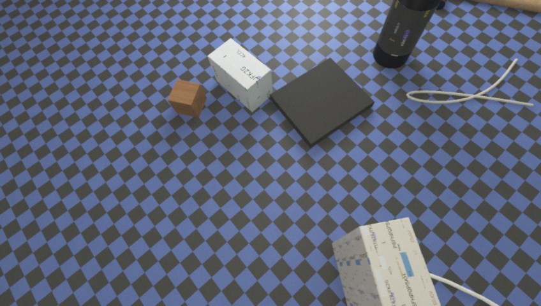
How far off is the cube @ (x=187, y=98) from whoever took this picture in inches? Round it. About 22 in
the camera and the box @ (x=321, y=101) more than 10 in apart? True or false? True
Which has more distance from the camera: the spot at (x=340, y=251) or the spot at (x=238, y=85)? The spot at (x=238, y=85)
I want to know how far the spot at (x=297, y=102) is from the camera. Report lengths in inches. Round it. About 23 in
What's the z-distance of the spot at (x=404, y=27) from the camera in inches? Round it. About 21 in
